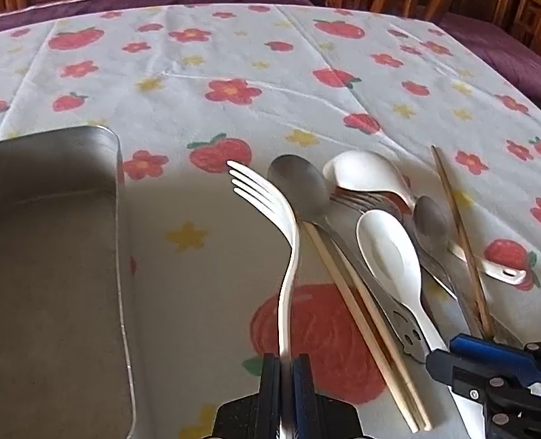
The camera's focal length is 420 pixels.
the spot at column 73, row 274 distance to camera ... 22.8 centimeters
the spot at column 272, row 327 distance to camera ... 22.1 centimeters
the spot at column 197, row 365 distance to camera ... 20.1 centimeters
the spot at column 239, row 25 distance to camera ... 54.7 centimeters
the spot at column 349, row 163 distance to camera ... 30.3 centimeters
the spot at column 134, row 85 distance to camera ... 39.6 centimeters
